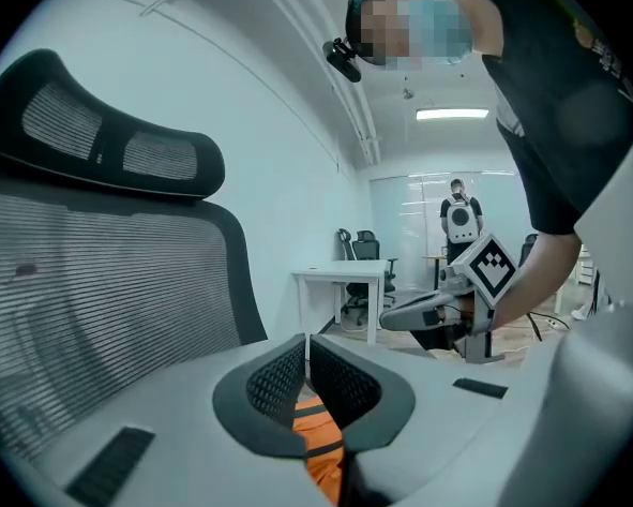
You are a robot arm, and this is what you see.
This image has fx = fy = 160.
How far is the spot at pixel (423,221) from the spot at pixel (402,208)?
(A) 0.29 meters
(B) 0.52 meters
(B)
Taking the spot at pixel (157,276) as the closer one, how much farther is the spot at pixel (436,220)?
(A) 2.76 meters
(B) 4.47 meters
(A)
Tell me the distance from the viewpoint to the spot at pixel (347,247).
(A) 4.10 meters
(B) 7.82 meters
(C) 2.15 meters
(D) 1.13 meters
(C)
Depth estimate for the spot at pixel (423,221), please.
(A) 2.10 meters
(B) 1.45 meters
(C) 3.04 meters
(C)
Between the spot at pixel (402,208) and the spot at pixel (224,281), what's closest to the camera?
(A) the spot at pixel (402,208)
(B) the spot at pixel (224,281)
(B)
dist the spot at pixel (347,247) to the spot at pixel (157,276)?
(A) 2.08 meters
(B) 2.98 meters
(C) 6.12 meters
(D) 4.27 meters
(A)
